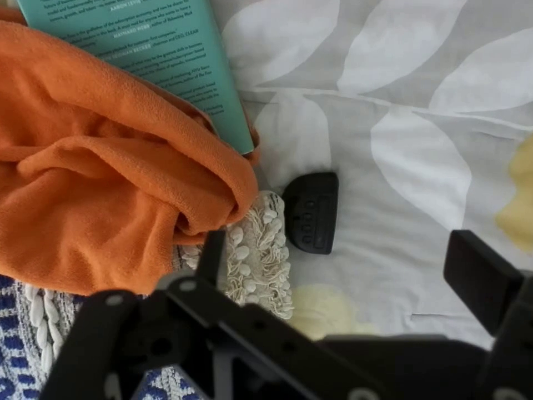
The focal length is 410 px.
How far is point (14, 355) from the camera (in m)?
0.395
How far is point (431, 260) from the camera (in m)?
0.547
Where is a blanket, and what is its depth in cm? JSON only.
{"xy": [64, 150], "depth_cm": 35.2}
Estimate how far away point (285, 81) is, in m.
0.429
